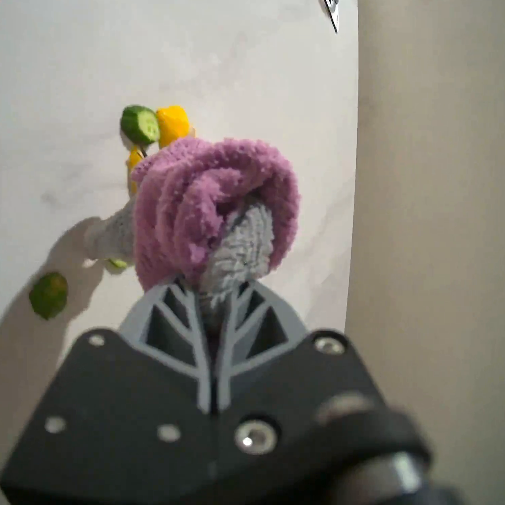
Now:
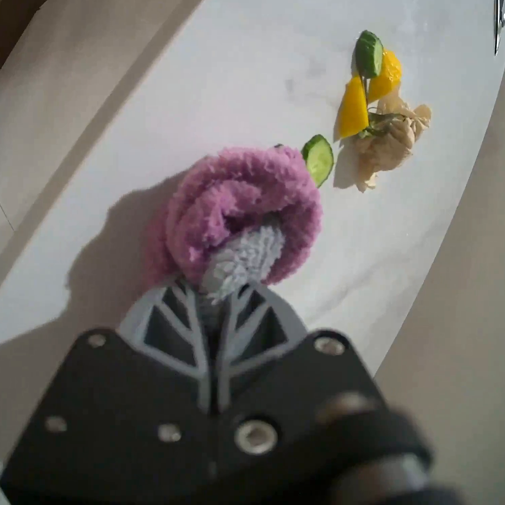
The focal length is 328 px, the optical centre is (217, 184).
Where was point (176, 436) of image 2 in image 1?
on the gripper
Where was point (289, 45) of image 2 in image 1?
[30, 171]
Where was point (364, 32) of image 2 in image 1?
[127, 112]
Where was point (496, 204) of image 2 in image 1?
[392, 160]
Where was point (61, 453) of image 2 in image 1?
on the gripper
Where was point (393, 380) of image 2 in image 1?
[365, 354]
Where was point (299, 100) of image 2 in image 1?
[69, 207]
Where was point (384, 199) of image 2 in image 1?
hidden
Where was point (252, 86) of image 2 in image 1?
[0, 226]
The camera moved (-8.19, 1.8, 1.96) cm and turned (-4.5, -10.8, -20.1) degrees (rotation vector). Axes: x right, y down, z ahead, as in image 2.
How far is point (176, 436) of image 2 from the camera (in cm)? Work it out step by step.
Match in image 1: it moves with the camera, so can't triangulate
Depth ≈ 4.9 cm
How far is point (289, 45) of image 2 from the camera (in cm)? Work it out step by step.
Match in image 1: (30, 171)
Lens distortion: too large to triangulate
Depth ≈ 14.1 cm
